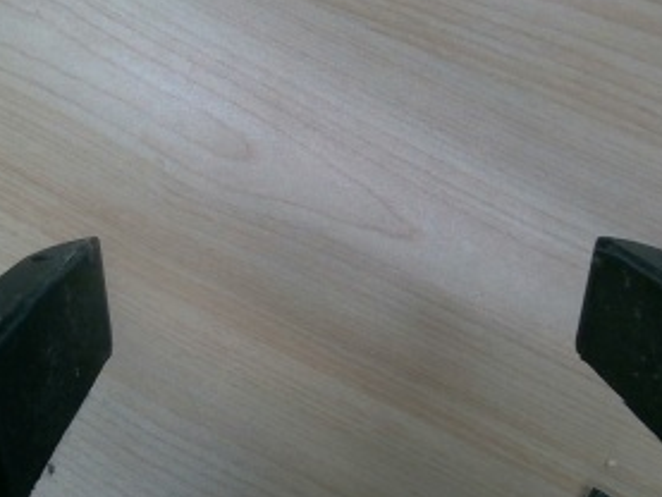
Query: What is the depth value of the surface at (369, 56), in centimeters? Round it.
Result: The surface at (369, 56) sits 15 centimeters from the camera.
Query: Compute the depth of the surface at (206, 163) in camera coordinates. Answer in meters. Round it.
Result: Along the camera's viewing axis, the surface at (206, 163) is 0.14 meters out.
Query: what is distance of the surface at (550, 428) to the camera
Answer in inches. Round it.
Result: The surface at (550, 428) lies at roughly 5 inches from the camera.
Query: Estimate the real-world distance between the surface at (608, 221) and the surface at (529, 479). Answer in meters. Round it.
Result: The direct distance between the surface at (608, 221) and the surface at (529, 479) works out to 0.07 meters.
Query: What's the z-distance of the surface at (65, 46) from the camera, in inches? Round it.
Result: From the lens, the surface at (65, 46) is about 6 inches away.
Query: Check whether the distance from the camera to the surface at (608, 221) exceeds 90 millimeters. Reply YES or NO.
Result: YES
